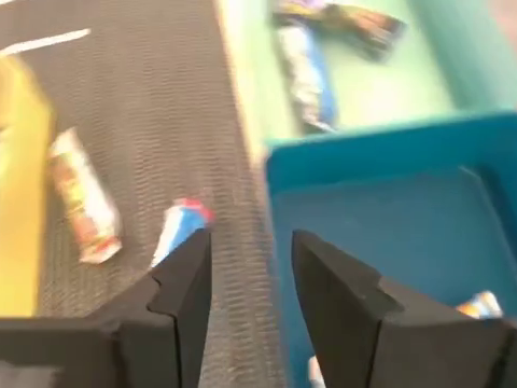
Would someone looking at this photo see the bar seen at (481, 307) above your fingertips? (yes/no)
No.
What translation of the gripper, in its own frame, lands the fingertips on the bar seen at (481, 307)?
Right: 0.160 m / down: 0.095 m / forward: 0.088 m.
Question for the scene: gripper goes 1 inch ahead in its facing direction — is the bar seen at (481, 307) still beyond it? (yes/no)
Yes.
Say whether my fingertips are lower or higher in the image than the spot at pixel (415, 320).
Higher.
